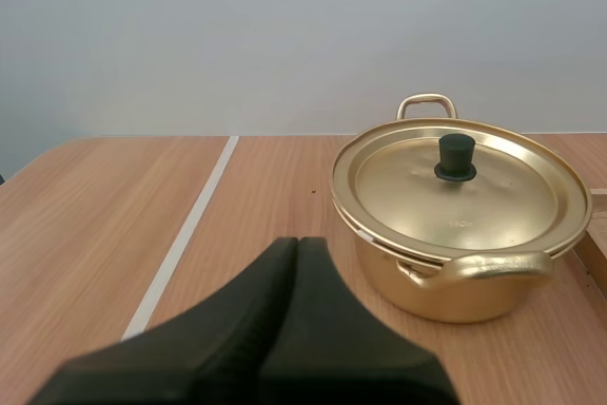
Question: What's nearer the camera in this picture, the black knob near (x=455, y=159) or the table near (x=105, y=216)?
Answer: black knob

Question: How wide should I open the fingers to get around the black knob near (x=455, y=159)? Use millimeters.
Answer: 21

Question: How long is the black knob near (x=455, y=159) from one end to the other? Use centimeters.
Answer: 3.2

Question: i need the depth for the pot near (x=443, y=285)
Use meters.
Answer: 0.217

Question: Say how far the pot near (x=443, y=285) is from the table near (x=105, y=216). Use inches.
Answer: 12.0

